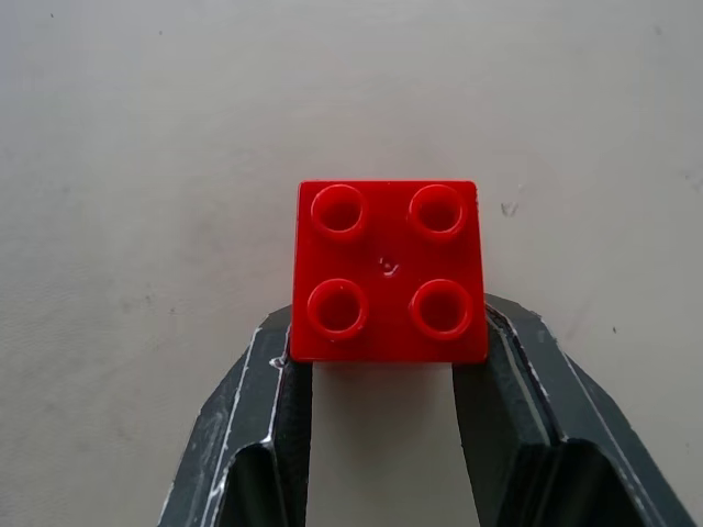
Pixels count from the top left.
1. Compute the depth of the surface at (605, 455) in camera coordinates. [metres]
0.06 m
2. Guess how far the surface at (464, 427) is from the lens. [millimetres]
83 mm
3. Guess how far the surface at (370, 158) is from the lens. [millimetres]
116 mm
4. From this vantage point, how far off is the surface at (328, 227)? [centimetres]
8 cm
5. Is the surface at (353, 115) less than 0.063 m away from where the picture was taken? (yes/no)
no
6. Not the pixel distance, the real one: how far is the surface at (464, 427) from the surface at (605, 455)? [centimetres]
3 cm
